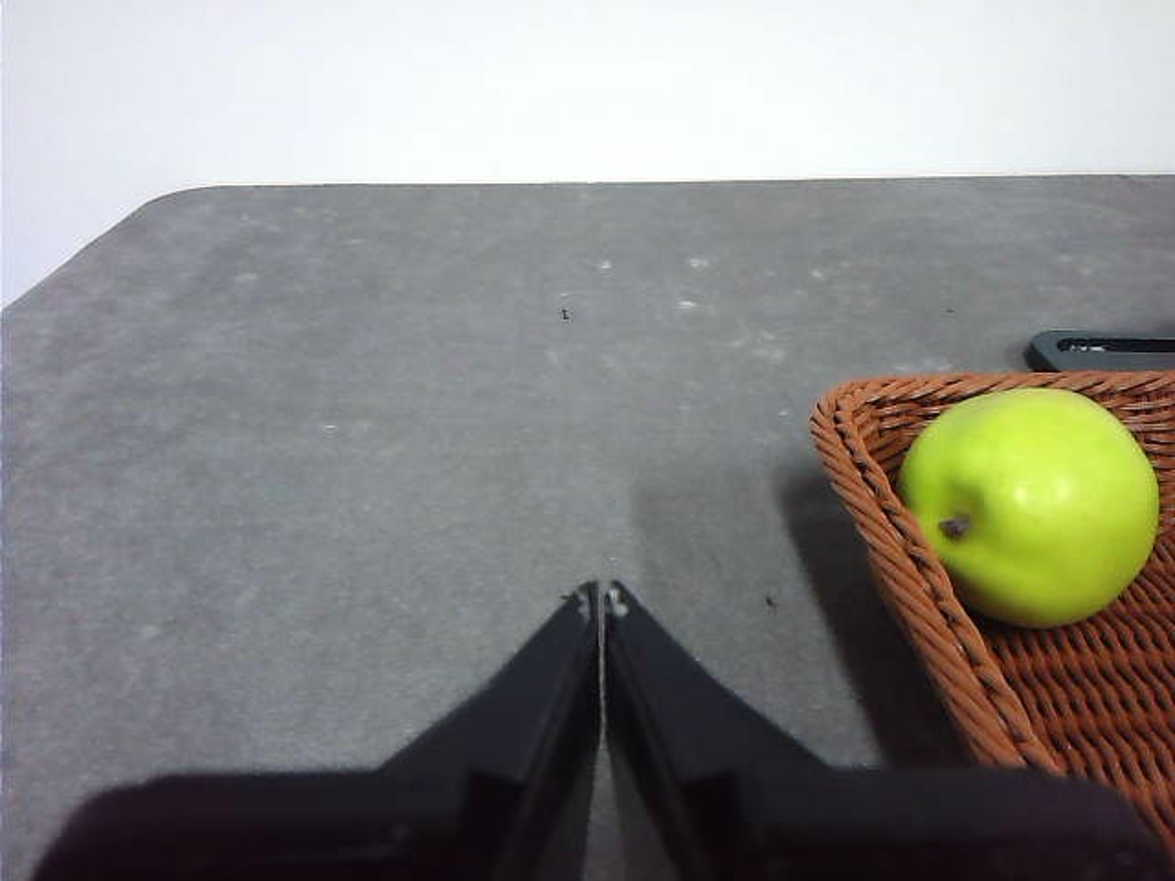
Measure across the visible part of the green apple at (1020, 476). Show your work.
True size ≈ 7.1 cm
Endpoints: (964, 400), (1112, 601)
Size in the image = √((1112 − 964)² + (601 − 400)²) = 250 px
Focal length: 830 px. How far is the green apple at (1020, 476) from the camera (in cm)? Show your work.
Depth = focal length × true size / size in the image = 830 × 7.1 / 250 = 23.6 cm
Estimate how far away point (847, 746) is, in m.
0.248
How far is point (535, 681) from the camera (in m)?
0.096
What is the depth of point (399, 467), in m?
0.370
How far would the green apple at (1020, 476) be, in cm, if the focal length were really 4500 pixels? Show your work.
Depth = focal length × true size / size in the image = 4500 × 7.1 / 250 = 127.8 cm
